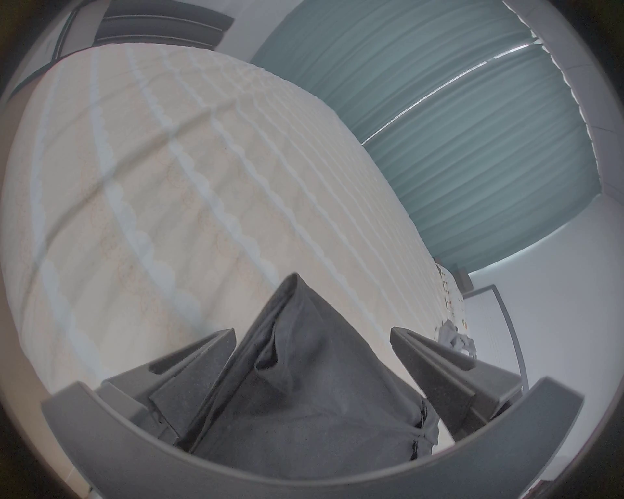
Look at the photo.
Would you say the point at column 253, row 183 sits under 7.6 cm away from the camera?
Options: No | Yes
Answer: No
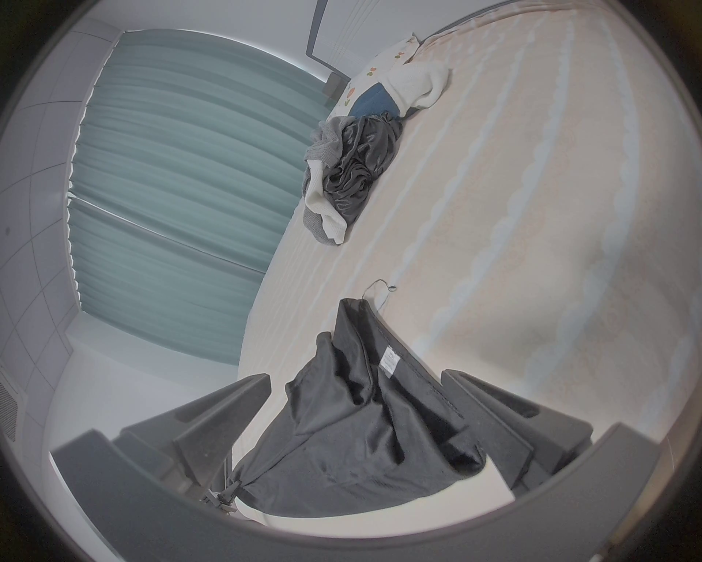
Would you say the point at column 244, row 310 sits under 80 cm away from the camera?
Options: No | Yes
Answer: No
